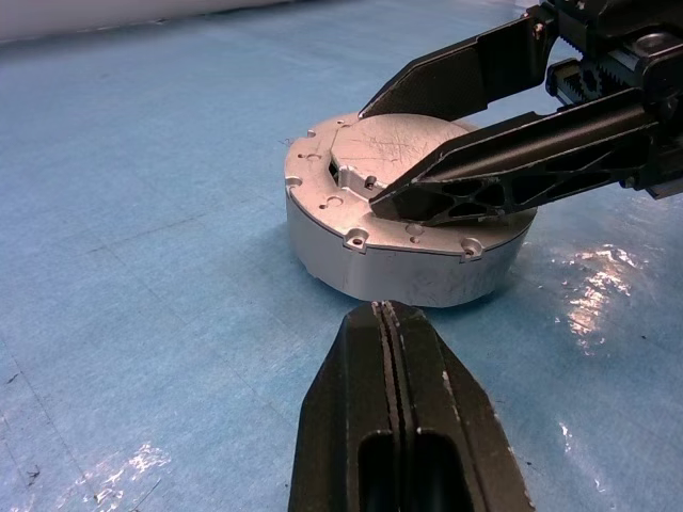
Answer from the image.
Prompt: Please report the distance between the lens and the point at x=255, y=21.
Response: Somewhere near 454mm.

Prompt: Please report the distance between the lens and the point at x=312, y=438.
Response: Somewhere near 65mm.

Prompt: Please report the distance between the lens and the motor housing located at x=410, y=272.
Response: Somewhere near 134mm.

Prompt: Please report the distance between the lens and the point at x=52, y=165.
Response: Somewhere near 213mm.

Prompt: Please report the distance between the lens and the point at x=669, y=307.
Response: Somewhere near 164mm.

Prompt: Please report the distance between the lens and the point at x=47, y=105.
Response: Somewhere near 265mm.

